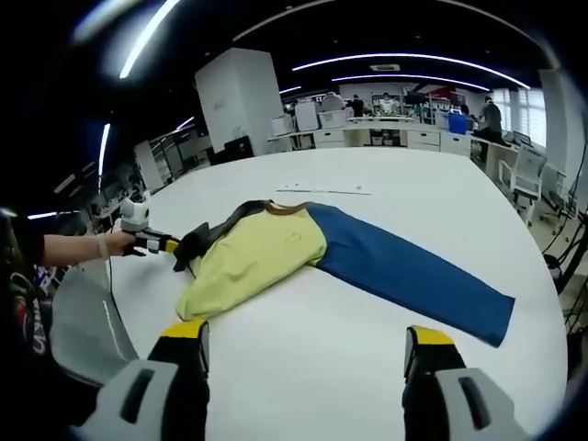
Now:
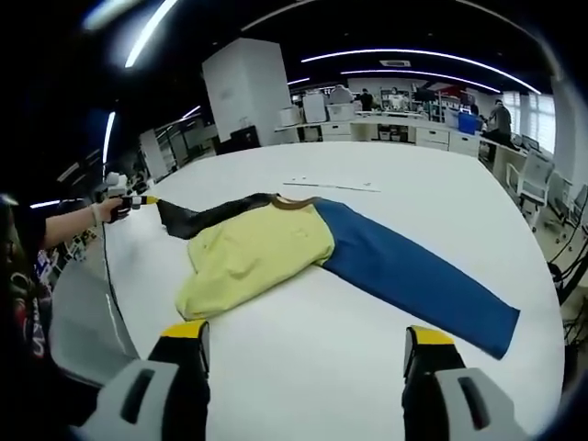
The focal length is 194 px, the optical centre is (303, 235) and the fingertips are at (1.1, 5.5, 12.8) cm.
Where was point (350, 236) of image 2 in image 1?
[343, 237]
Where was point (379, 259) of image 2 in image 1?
[372, 258]
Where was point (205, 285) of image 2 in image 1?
[204, 288]
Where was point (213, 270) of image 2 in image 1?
[211, 274]
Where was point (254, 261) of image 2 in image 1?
[251, 264]
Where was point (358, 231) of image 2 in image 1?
[351, 232]
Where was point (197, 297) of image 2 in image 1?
[196, 299]
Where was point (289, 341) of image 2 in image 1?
[286, 338]
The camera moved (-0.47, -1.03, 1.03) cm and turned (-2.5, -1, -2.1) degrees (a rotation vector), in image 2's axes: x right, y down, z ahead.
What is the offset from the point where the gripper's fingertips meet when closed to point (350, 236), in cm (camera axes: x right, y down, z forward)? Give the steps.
In image 1: (343, 237)
Lens distortion: small
Without the rotation = (343, 237) rotated by (2.5, 1, 2.1) degrees = (347, 230)
Disparity in y = 230 − 236 = -6 px, too small to triangulate
Depth by eye ≈ 31.5 cm
Right of the camera = (x − centre x) × depth / focal length = (350 − 303) × 31.5 / 194 = 7.6 cm
Down from the camera = (y − centre y) × depth / focal length = (236 − 235) × 31.5 / 194 = 0.2 cm
From the fingertips = (right, down, depth) − fingertips = (7.6, 0.2, 31.5) − (1.1, 5.5, 12.8) = (6.5, -5.3, 18.7) cm
If I closed now, would that point be between the fingertips? no
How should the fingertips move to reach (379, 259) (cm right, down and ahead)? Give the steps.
In image 1: (372, 258)
Lens distortion: small
Without the rotation = (372, 258) rotated by (2.5, 1, 2.1) degrees = (375, 252)
Disparity in y = 252 − 259 = -7 px, too small to triangulate
Depth by eye ≈ 26.5 cm
Right of the camera ≈ 11.0 cm
Down from the camera ≈ 3.5 cm
From the fingertips = (right, down, depth) − fingertips = (11.0, 3.5, 26.5) − (1.1, 5.5, 12.8) = (9.9, -2.0, 13.7) cm
If I closed now, would that point be between the fingertips? no
